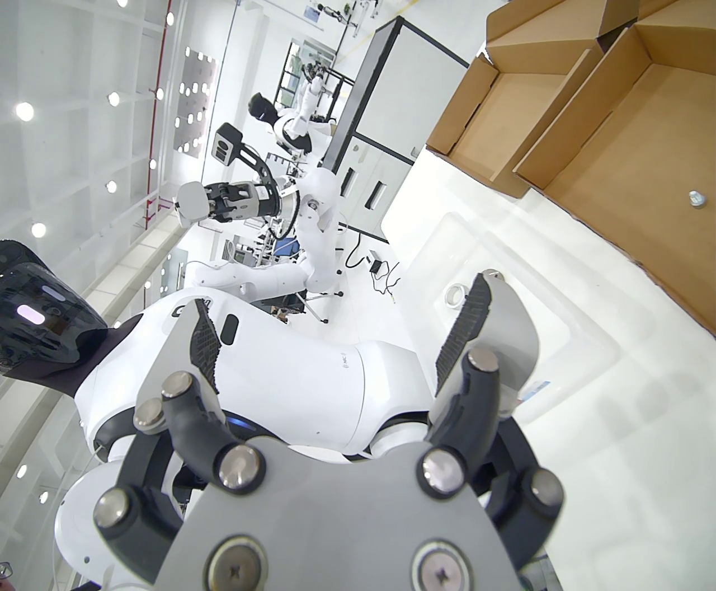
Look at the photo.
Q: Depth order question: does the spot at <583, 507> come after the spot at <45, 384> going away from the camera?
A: No.
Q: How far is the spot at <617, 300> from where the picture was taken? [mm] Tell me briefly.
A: 278 mm or so.
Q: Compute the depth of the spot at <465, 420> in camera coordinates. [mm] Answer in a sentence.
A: I'd estimate 62 mm.
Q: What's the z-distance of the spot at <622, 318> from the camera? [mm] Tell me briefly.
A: Maybe 268 mm.
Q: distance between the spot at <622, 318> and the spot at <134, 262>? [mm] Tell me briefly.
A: About 6723 mm apart.
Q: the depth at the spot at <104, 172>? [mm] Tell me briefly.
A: About 4376 mm.
